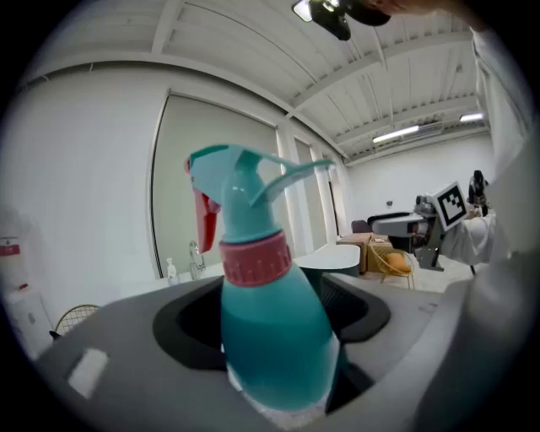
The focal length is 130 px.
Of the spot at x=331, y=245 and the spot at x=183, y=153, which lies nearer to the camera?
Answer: I'd say the spot at x=183, y=153.
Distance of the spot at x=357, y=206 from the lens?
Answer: Estimated at 146.4 inches.
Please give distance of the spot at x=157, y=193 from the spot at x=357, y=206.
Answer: roughly 185.7 inches
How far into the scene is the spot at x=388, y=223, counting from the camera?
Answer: The camera is 7.0 inches from the spot at x=388, y=223.
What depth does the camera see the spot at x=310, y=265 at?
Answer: The spot at x=310, y=265 sits about 56.9 inches away.
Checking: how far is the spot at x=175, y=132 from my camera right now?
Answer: That's 34.0 inches.
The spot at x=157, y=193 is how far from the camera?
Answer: About 29.9 inches.
